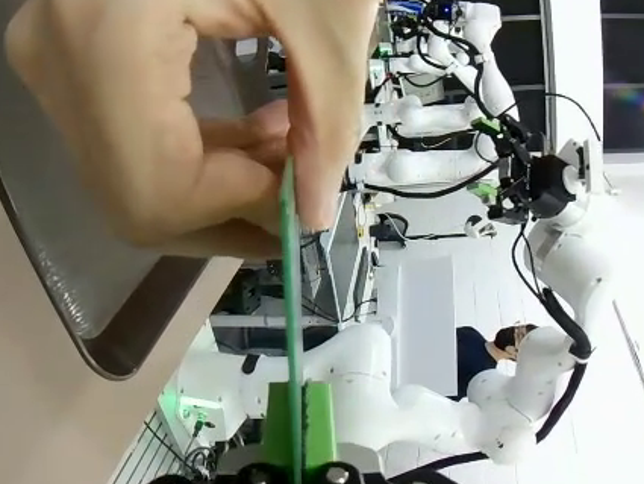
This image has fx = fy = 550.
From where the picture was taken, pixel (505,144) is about 71.9 centimetres away.
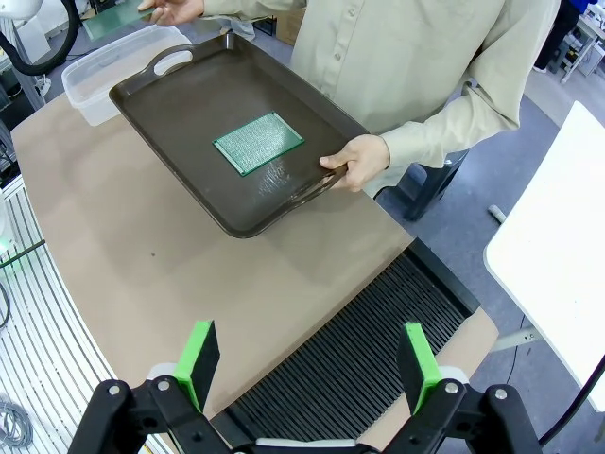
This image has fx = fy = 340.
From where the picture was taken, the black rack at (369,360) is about 54.2 centimetres away.
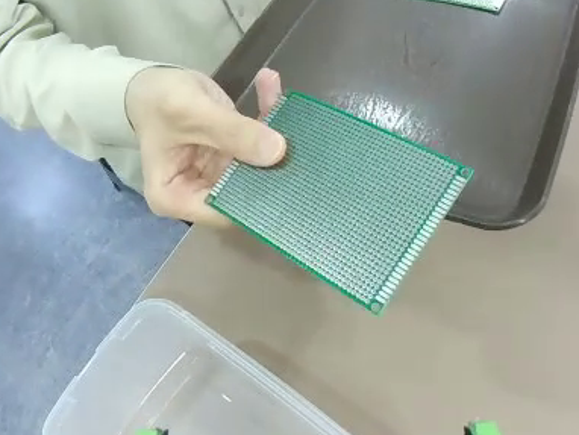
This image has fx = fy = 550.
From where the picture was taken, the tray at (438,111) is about 44.6 centimetres away.
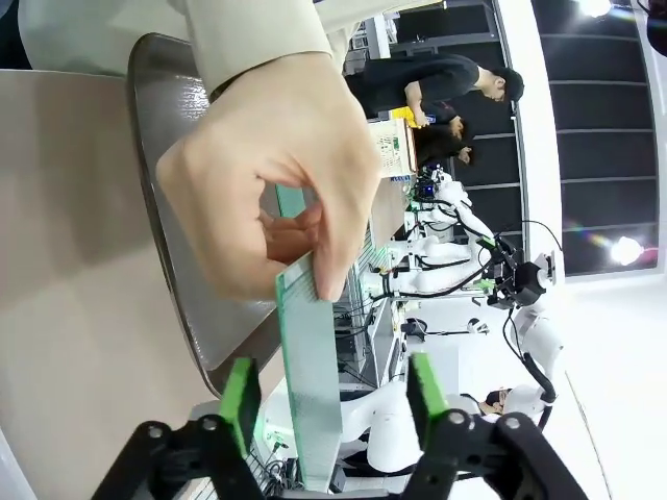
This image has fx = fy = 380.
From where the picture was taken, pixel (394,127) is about 162.7 centimetres away.
